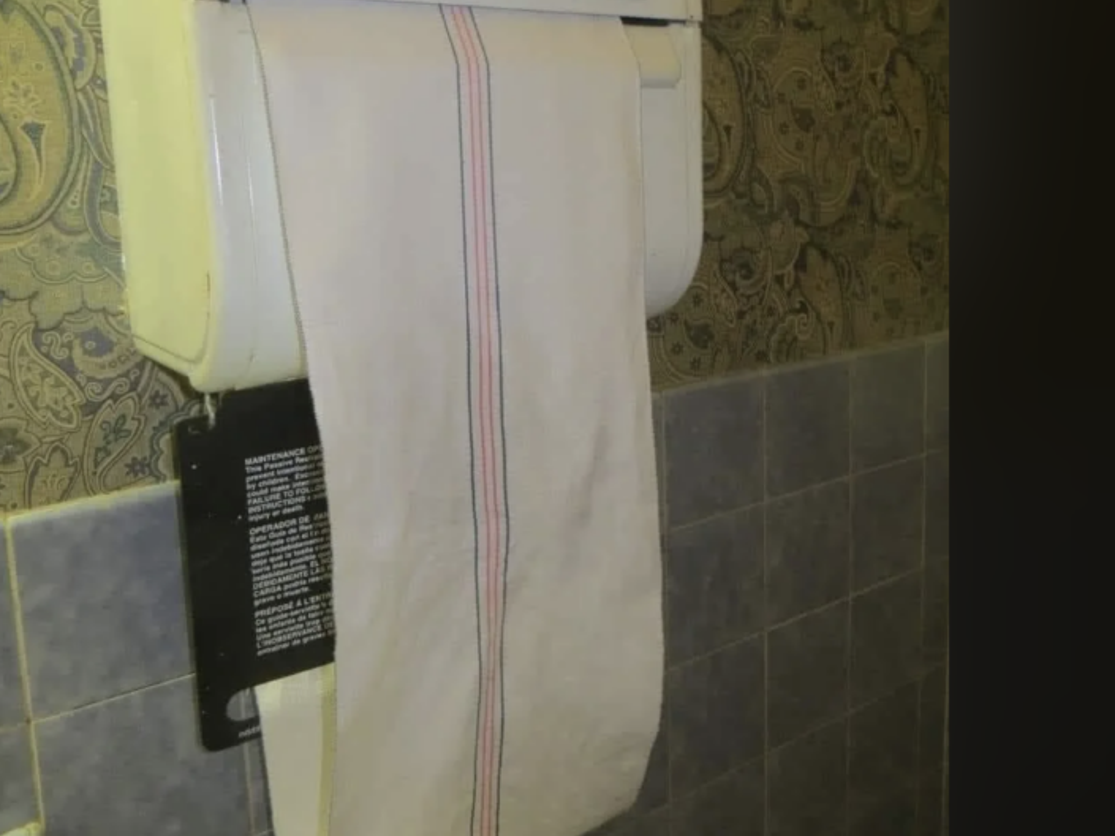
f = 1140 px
Question: I'd like to know the width of the square wall tile at 102,598. Tell me briefly.
Answer: About 14.7 cm across.

Question: Quick question, how long is the black instruction tag? Tell me briefly.
Answer: About 23.8 cm.

Question: The black instruction tag is how far from the camera? Tell me briefly.
Answer: 77.9 cm, roughly.

